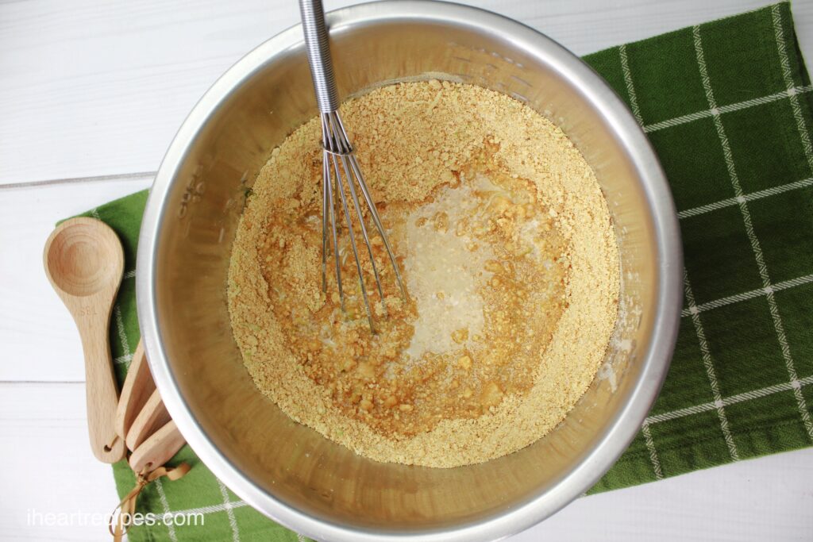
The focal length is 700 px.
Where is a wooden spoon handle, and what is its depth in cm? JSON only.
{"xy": [100, 390], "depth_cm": 39.2}
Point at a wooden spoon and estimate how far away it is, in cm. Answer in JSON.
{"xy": [91, 308], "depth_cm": 39.1}
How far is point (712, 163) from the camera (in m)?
0.370
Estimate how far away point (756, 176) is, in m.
0.368
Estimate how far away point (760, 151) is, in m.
0.369
